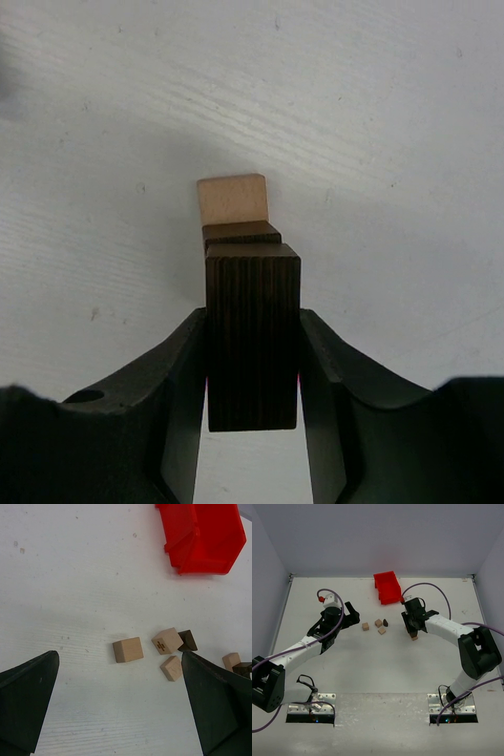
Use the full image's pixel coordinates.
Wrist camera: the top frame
How far ahead of the fingertips, in the direction they point, is the pale block at pixel (232,199)?
[1] 2.1 in
[2] 1.2 in
[1]

The pale block at pixel (232,199) is to the right of the end effector, true?
[1] Yes
[2] No
[2]

How far is the taller dark brown block at pixel (251,337) from the end of the gripper fingers?
[1] 0.7 in
[2] 2.6 in
[3] 1.4 in
[4] 4.9 in
[1]

